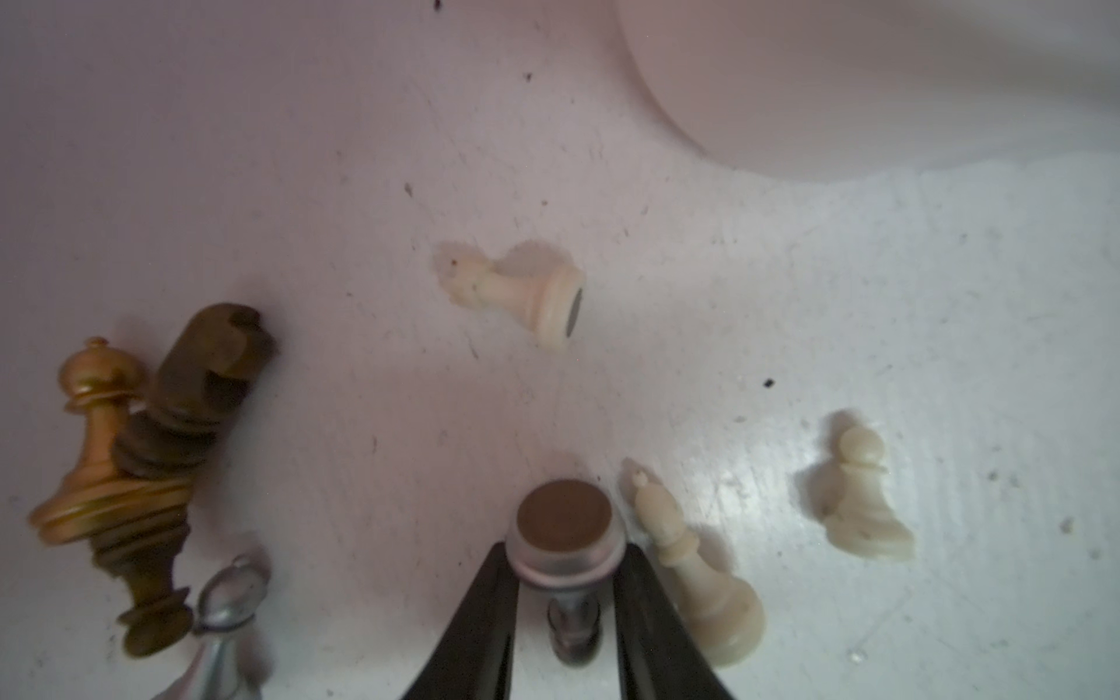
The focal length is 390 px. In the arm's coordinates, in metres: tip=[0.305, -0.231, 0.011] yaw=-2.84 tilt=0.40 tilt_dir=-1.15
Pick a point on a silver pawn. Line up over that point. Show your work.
Silver pawn: pixel (231, 596)
Where the gripper would land: (562, 565)
Gap right in the picture ≈ -0.081 m
Gap up in the picture ≈ -0.007 m
Picture right, in the arm's axes = (cos(yaw), sin(yaw)) = (cos(-2.84), sin(-2.84)) = (-0.955, -0.297)
Picture up, in the arm's axes = (-sin(yaw), cos(yaw)) = (0.297, -0.955)
Move = gap right × picture right + gap up × picture up = -0.081 × (-0.955, -0.297) + (-0.007) × (0.297, -0.955) = (0.075, 0.031) m
Target = tip + move = (0.305, -0.231) + (0.075, 0.031) = (0.380, -0.200) m
Distance to move = √(0.075² + 0.031²) = 0.081 m
Lined up to begin with (within 0.02 m)? 0.081 ≥ 0.02, so no
